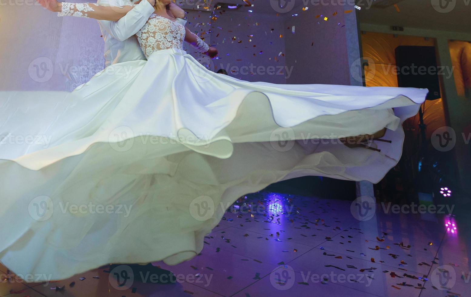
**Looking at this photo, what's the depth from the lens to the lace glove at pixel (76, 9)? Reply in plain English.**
The lace glove at pixel (76, 9) has a depth from the camera of 1.78 meters.

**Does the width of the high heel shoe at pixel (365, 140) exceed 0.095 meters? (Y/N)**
N.

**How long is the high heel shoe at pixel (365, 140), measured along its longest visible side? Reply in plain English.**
Measured along its longest side, the high heel shoe at pixel (365, 140) is about 0.25 meters.

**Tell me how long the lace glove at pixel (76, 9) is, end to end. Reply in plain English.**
Based on the photo, the length of the lace glove at pixel (76, 9) is estimated at 0.19 meters.

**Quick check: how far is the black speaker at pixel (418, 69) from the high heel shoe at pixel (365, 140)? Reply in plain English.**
Taking depth into account, the black speaker at pixel (418, 69) and the high heel shoe at pixel (365, 140) are 2.67 meters apart.

